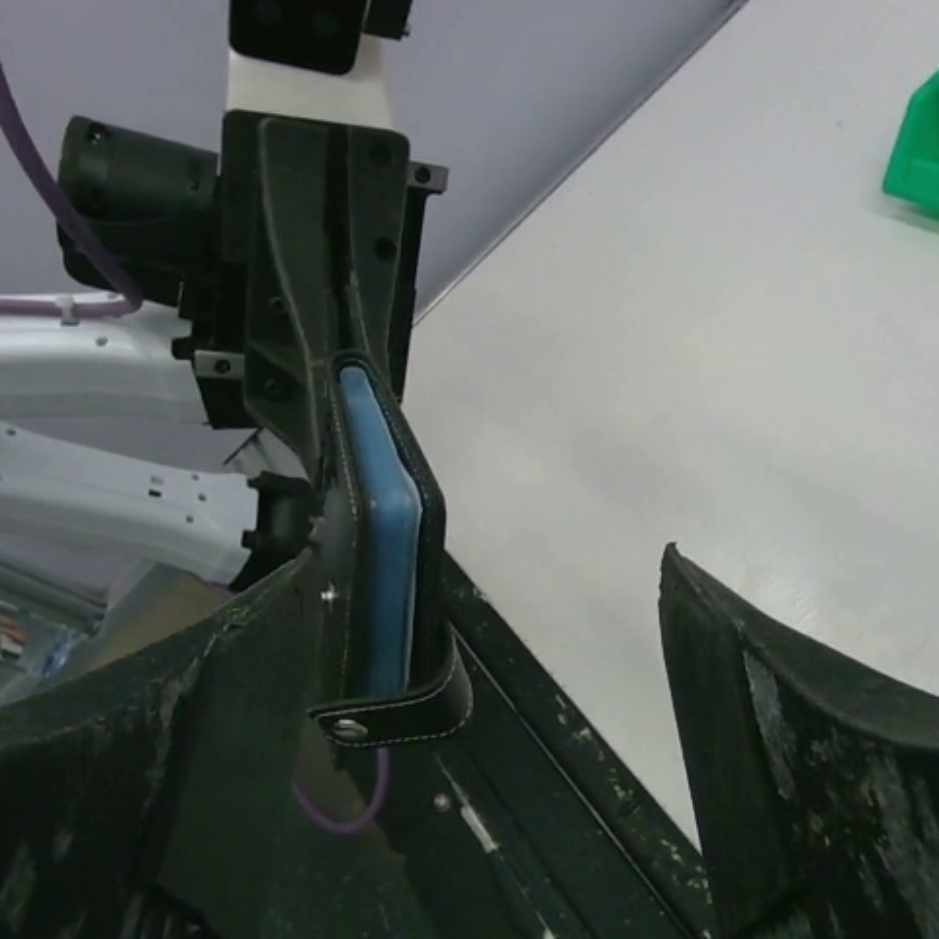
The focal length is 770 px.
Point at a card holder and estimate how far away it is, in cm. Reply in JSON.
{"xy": [429, 709], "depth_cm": 19.6}
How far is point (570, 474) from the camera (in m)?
0.611
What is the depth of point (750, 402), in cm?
56.7
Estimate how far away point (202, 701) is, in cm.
9.1
